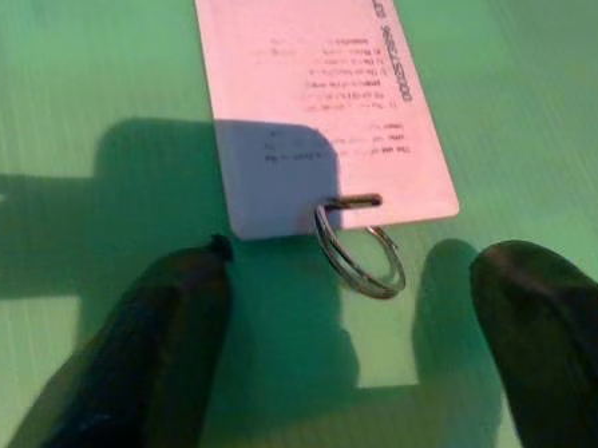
Operator: the camera and the surface at (216, 217) more than 20 cm apart?
Robot: no
Operator: What's the 3D distance the surface at (301, 334) to the surface at (225, 163)?
Robot: 3.8 cm
Operator: What distance is the surface at (455, 324) from the camera at?
Robot: 11.8 cm
Operator: Can you tell how far the surface at (56, 131) is from the camera?
Robot: 11.2 cm
Operator: How far is the surface at (301, 334) from where the picture was taken?
Robot: 10.8 cm
